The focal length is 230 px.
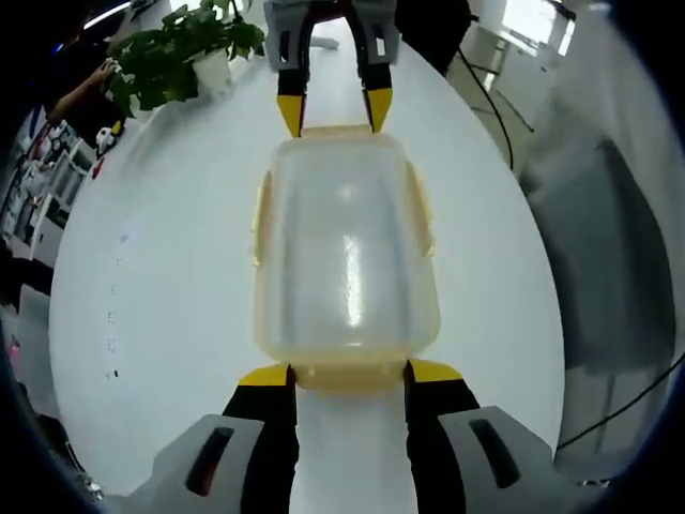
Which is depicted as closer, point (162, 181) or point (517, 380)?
point (517, 380)

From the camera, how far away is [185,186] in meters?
0.252

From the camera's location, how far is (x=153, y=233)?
0.745ft

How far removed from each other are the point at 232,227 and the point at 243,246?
3.0cm

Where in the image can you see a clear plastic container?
(345, 257)

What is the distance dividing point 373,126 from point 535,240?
0.776 ft

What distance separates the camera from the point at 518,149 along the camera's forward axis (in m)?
1.349

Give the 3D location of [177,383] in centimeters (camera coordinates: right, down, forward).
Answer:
(-18.3, 13.4, 16.2)

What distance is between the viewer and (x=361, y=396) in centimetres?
16.5

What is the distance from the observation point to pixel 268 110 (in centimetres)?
30.4

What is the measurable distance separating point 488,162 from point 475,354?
254 mm

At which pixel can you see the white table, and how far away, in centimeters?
(161, 278), 20.4 centimeters

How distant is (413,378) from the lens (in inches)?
3.34

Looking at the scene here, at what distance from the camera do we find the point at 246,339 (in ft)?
0.601

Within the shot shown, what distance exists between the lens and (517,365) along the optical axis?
16.5 cm

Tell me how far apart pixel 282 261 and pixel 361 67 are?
17.6 cm

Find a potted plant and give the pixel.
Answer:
[177,54]

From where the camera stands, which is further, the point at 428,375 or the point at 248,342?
the point at 248,342

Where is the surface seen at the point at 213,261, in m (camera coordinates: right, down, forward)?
(-0.142, 0.004, 0.211)

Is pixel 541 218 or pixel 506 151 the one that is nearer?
pixel 541 218
